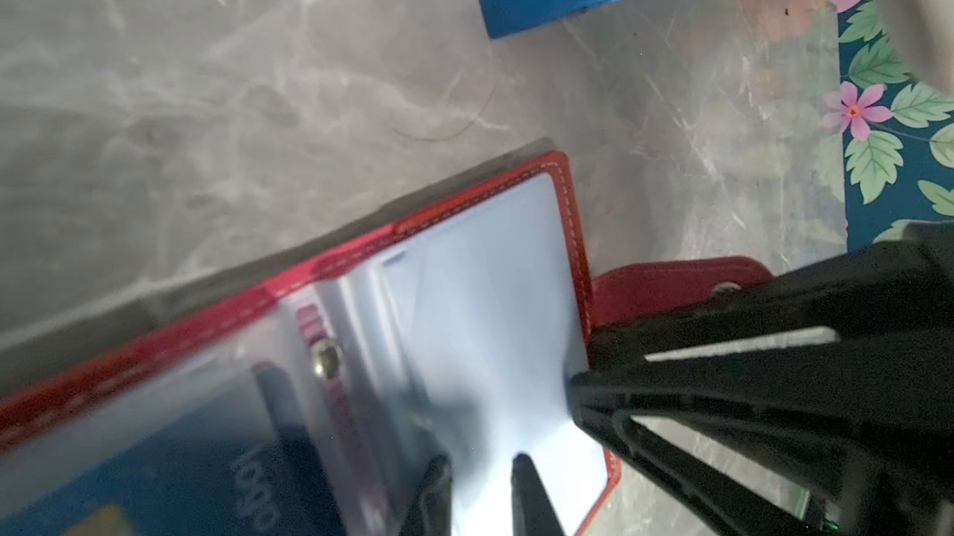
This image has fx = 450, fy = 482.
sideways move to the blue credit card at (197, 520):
Left 42mm.
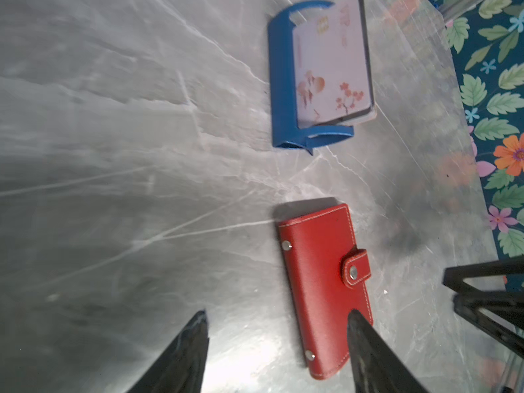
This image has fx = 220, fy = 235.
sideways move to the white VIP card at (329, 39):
Right 34mm.
